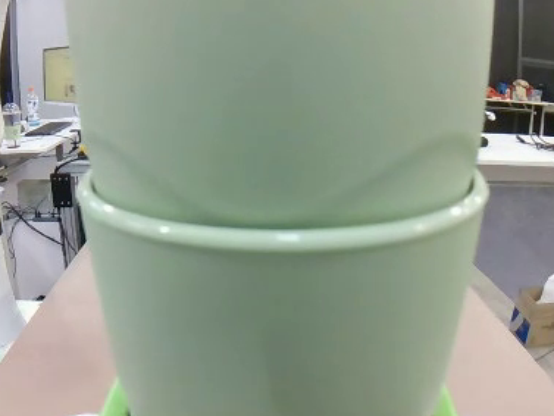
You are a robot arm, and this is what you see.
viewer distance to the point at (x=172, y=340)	8.4 centimetres.
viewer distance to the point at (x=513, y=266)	310.6 centimetres.
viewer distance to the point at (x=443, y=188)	8.0 centimetres.
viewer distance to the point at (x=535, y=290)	222.3 centimetres.
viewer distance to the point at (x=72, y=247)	237.7 centimetres.
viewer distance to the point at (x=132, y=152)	7.6 centimetres.
